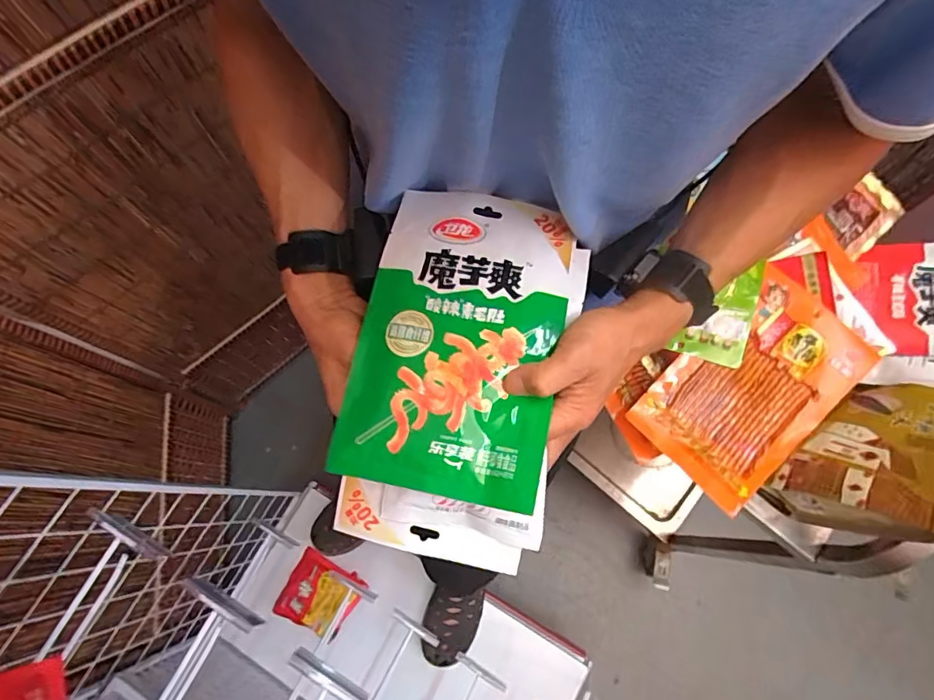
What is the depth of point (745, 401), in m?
0.592
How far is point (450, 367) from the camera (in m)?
0.370
